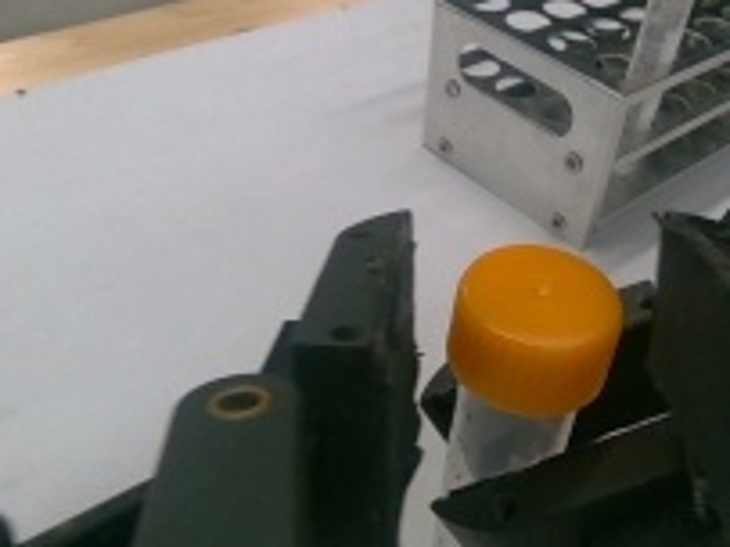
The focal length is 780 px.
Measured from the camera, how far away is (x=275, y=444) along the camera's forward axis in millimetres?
67

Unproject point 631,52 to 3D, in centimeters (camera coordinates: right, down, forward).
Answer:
(10.6, -8.9, 30.1)

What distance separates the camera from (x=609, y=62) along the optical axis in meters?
0.297

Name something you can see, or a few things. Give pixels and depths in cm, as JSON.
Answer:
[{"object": "orange screw cap", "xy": [530, 329], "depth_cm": 9.2}]

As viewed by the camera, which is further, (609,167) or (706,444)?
(609,167)

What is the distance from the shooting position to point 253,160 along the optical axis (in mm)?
367

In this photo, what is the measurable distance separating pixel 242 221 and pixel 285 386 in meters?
0.263

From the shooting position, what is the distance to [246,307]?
0.964ft

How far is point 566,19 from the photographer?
31.9 cm

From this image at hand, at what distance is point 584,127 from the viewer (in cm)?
29.4

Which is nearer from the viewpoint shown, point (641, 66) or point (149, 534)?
point (149, 534)

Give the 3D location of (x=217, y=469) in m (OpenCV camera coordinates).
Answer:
(-0.012, 0.016, 0.065)

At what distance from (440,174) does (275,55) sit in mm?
143

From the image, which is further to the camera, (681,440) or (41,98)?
(41,98)

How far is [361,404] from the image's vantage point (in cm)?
7.7

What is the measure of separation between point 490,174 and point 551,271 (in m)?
0.265

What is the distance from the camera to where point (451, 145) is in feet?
1.187

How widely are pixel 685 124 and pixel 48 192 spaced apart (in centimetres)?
27.1
